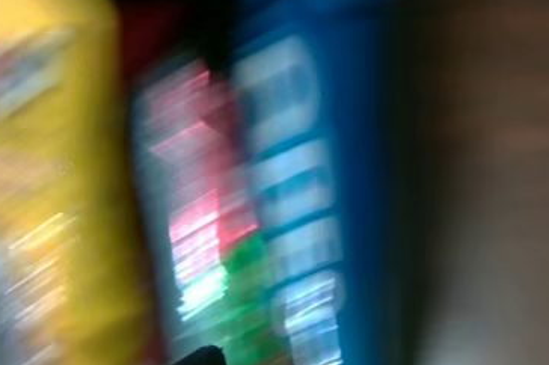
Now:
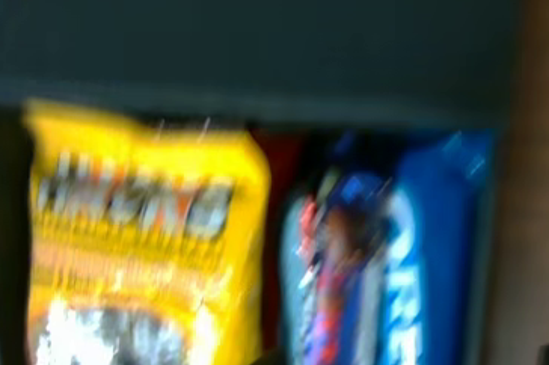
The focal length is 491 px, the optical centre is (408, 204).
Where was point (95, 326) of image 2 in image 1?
out of view
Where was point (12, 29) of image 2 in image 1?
out of view
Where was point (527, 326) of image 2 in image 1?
[475, 243]
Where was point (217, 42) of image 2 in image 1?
out of view
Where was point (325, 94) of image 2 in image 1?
out of view
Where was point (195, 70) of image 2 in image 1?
out of view
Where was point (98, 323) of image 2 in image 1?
out of view
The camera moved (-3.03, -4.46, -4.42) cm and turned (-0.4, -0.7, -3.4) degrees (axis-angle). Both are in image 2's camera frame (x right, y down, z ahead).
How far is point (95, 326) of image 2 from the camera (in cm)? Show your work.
Match in image 1: out of view, so can't triangulate
Depth by eye ~ 18.9 cm
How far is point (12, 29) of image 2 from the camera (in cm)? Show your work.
Match in image 1: out of view, so can't triangulate
Depth by eye ~ 17.5 cm
